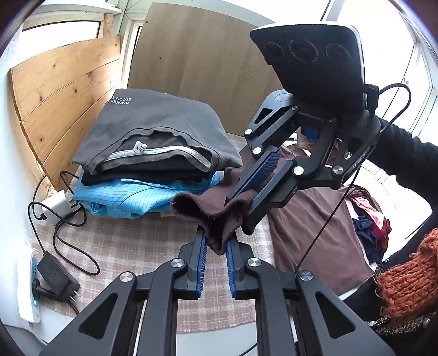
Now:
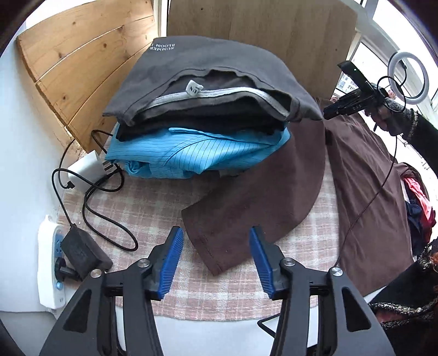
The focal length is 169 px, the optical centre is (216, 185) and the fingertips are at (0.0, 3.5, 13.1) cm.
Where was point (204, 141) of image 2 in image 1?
[146, 190]
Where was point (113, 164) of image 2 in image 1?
[77, 203]
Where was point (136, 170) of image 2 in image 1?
[96, 210]
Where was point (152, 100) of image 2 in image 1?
[109, 154]
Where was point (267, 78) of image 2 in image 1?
[199, 135]
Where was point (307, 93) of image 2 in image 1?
[232, 144]
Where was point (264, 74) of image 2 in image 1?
[196, 131]
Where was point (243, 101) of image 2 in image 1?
[176, 157]
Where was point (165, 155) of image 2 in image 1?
[118, 200]
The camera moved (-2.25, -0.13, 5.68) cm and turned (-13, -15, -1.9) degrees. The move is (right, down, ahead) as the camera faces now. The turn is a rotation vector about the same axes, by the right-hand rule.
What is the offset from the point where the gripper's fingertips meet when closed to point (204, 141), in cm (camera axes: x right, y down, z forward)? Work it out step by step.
Same point in image 1: (146, 190)
Lens distortion: too large to triangulate
Depth by eye ≈ 16.4 cm
Right of the camera = (x - centre x) * depth / focal length = (204 - 216) * 16.4 / 169 = -1.2 cm
Down from the camera = (y - centre y) * depth / focal length = (141 - 185) * 16.4 / 169 = -4.3 cm
From the fingertips = (right, down, depth) - fingertips = (-1.2, -4.3, 16.4) - (0.0, 3.5, 13.1) = (-1.2, -7.8, 3.3) cm
Between the fingers? no
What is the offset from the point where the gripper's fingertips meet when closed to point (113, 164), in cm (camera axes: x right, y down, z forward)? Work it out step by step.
Same point in image 1: (77, 203)
Lens distortion: too large to triangulate
Depth by eye ≈ 21.0 cm
Right of the camera ≈ -15.1 cm
Down from the camera ≈ -2.9 cm
From the fingertips = (right, down, depth) - fingertips = (-15.1, -2.9, 21.0) - (0.0, 3.5, 13.1) = (-15.1, -6.4, 7.9) cm
Between the fingers? no
